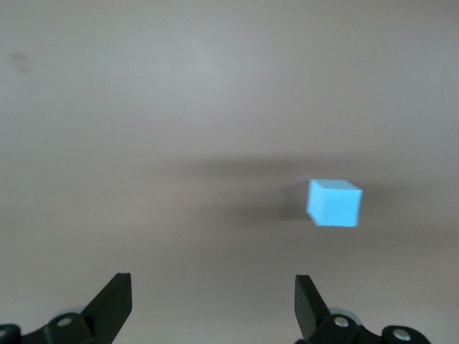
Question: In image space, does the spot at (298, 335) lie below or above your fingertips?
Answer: Below

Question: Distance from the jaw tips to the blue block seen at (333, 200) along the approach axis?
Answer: 253 mm

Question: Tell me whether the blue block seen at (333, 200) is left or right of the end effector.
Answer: Right

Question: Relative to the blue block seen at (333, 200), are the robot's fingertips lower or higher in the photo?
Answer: Lower

